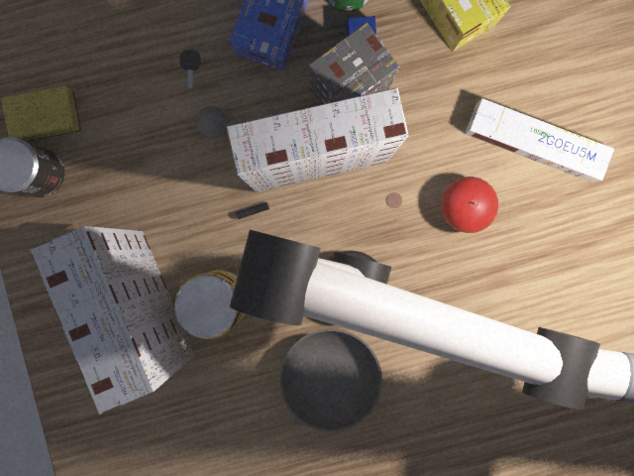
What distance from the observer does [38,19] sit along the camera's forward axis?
3.874ft

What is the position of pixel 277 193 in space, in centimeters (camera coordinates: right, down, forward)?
(-5.2, -5.9, 117.9)

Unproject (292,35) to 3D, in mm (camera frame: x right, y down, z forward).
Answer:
(-31, -257, 1127)

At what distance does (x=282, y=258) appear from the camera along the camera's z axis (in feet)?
2.665

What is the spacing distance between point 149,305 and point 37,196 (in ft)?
0.840

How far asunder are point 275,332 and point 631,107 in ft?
1.834

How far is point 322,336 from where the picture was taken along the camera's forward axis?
3.797ft

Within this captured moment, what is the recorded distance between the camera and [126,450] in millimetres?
1175

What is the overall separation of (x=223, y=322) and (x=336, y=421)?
0.761 feet

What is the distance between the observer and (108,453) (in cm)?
117.5

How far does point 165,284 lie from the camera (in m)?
1.177

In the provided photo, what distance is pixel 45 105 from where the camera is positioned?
45.02 inches

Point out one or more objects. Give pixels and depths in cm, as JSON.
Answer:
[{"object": "box", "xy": [113, 311], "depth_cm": 88.1}]

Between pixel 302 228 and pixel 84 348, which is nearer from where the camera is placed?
pixel 84 348

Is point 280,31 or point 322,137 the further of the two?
point 280,31

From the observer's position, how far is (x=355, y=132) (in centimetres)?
89.1

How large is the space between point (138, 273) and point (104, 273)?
157 millimetres
